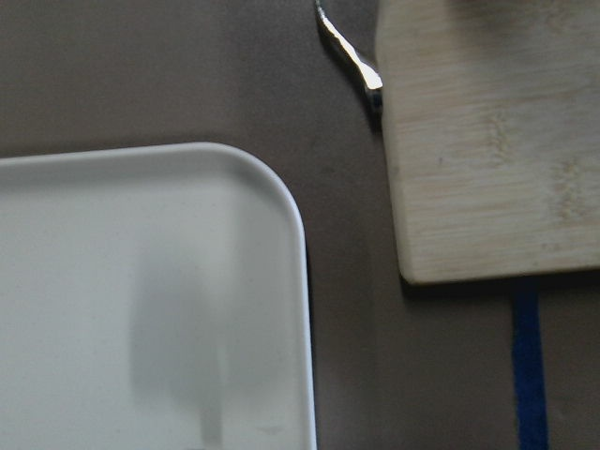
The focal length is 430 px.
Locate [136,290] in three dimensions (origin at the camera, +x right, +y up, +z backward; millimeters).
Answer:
(-62, -25, -162)

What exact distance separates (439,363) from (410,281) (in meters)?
0.036

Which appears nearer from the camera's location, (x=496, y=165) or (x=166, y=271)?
(x=496, y=165)

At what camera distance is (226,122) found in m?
0.158

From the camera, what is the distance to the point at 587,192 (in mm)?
130

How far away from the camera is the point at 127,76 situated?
0.161m

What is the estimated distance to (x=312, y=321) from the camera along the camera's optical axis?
157mm

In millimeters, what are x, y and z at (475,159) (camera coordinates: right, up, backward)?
(54, 20, -134)

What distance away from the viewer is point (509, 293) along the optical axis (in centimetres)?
14.9

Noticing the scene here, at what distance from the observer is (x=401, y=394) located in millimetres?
154

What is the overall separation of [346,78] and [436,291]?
0.265ft

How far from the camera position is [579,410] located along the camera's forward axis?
0.147 meters

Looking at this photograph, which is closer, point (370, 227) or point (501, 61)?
point (501, 61)

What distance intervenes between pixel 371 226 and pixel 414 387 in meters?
0.059

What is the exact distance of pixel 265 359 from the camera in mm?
158

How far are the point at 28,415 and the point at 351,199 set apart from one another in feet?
0.493

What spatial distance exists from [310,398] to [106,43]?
0.149 metres

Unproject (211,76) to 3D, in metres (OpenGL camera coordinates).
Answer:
(-0.033, 0.054, -0.158)

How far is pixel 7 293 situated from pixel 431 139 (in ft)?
0.548

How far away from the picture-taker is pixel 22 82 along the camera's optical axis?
0.542 feet

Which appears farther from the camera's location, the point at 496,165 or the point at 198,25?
the point at 198,25
